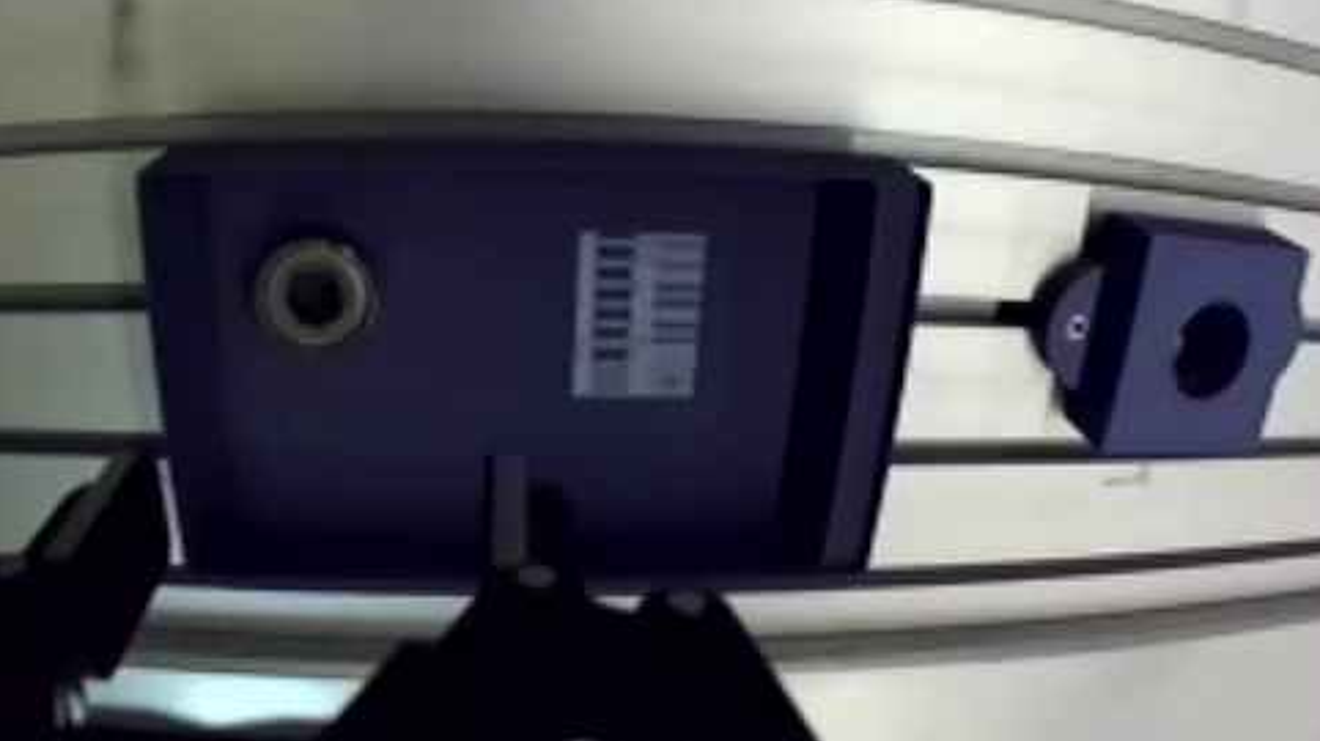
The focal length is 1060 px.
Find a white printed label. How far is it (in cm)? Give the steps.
Pixel: (638, 270)
Edges: (635, 396), (642, 234)
Size in the image = sqrt((642 - 635)^2 + (396 - 234)^2) = 162 px
Actual size ≈ 4.9 cm
Distance = focal length * actual size / size in the image = 1060 * 4.9 / 162 = 32.1 cm
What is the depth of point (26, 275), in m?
0.297
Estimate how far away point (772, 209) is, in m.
0.288
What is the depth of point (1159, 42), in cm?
27.2
